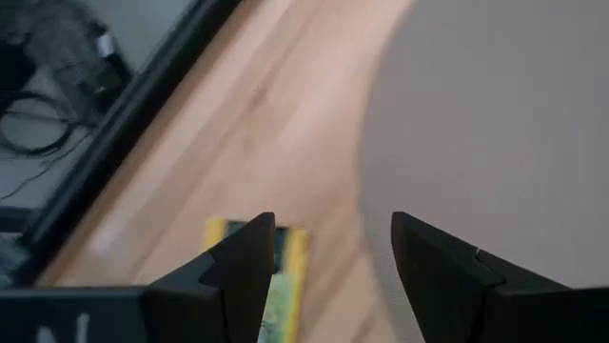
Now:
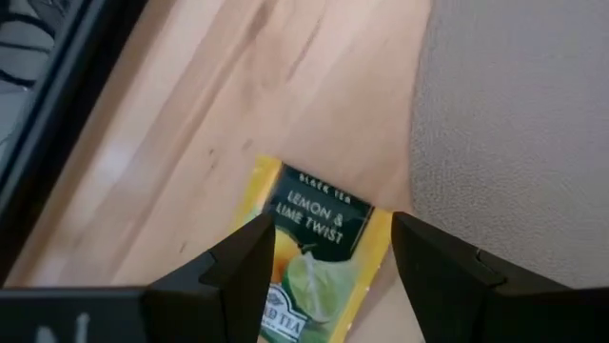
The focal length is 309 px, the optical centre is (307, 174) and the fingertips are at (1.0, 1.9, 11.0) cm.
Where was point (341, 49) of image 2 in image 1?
[311, 117]
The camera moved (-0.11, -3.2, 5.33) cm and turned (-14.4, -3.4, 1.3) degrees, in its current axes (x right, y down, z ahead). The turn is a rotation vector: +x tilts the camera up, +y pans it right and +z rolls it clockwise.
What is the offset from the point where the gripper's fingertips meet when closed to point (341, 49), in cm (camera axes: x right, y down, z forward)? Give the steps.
Same point in image 1: (311, 117)
Lens distortion: small
Without the rotation = (311, 117) rotated by (14.4, 3.4, -1.3) degrees = (328, 30)
Shift in y = 30 - 49 = -19 px
Pixels from centre = 30 - 174 = -144 px
Depth = (focal length * move down - pixels from centre * move ahead) / shift = (309 * (-3.2) - (-144) * 5.33) / (-19) = (-988.8 - (-767.52)) / (-19) = -221.28 / (-19) = 11.6 cm
Right of the camera = (x - centre x) * depth / focal length = (341 - 307) * 11.6 / 309 = 1.3 cm
Down from the camera = (y - centre y) * depth / focal length = (49 - 174) * 11.6 / 309 = -4.7 cm
From the fingertips = (right, down, depth) - fingertips = (1.3, -4.7, 11.6) - (1.0, 1.9, 11.0) = (0.3, -6.6, 0.6) cm
Between the fingers? no
